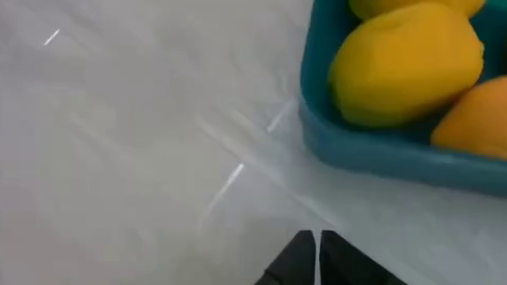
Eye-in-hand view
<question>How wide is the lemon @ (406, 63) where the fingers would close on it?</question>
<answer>About 62 mm.</answer>
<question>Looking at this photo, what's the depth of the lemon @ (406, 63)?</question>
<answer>About 132 mm.</answer>
